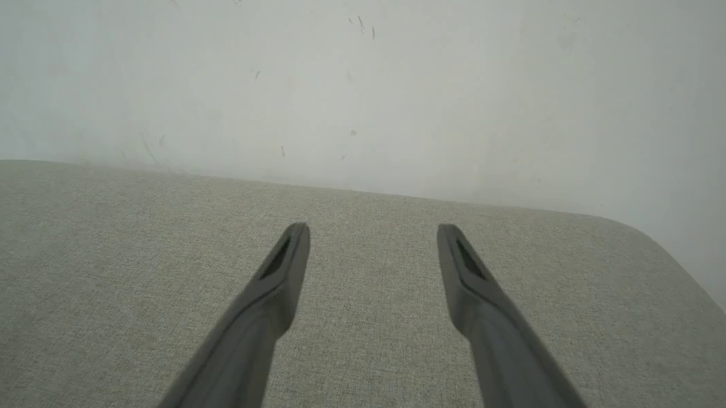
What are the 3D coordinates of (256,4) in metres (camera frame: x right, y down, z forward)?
(-0.149, -0.279, 0.462)

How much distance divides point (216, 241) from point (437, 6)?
0.394 m

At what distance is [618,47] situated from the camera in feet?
1.372

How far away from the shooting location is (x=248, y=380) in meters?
0.068

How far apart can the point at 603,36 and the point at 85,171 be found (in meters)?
0.748

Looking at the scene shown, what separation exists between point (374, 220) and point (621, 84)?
0.393 meters

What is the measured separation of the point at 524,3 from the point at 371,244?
36.0 cm

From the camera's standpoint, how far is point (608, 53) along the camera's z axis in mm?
424

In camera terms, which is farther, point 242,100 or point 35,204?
point 242,100

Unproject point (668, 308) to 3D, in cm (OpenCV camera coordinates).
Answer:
(29.5, 10.1, 31.3)

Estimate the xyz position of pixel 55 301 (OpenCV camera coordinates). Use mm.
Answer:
(-250, 79, 276)

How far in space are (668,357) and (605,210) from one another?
35.8 cm

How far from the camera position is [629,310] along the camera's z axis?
0.305 metres

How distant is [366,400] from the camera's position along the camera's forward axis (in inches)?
8.96

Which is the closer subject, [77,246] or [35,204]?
[77,246]

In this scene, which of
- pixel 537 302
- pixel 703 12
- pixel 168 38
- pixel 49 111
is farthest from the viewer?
pixel 49 111

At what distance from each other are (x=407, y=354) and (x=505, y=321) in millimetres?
202

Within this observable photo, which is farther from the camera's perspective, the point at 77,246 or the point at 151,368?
the point at 77,246

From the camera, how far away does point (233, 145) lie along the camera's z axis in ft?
1.986

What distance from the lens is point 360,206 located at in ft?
1.428

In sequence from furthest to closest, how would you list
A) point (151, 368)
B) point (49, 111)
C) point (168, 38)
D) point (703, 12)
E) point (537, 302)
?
point (49, 111) → point (168, 38) → point (703, 12) → point (537, 302) → point (151, 368)

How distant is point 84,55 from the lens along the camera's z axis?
548mm

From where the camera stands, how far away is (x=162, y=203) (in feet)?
1.360
